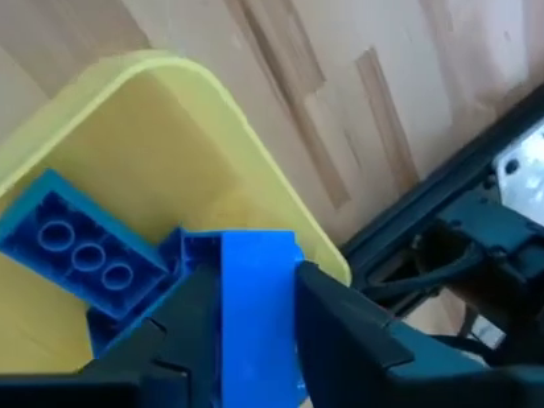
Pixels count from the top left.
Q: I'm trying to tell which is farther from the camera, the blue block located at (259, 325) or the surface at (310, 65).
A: It's the surface at (310, 65).
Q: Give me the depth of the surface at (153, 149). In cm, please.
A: It's roughly 18.3 centimeters from the lens.
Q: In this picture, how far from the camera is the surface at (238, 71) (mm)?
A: 189 millimeters.
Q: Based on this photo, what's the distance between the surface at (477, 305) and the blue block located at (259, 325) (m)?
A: Somewhere around 0.191 meters.
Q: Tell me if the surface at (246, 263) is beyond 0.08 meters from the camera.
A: Yes
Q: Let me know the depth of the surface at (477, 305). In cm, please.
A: Roughly 24.7 centimeters from the viewpoint.
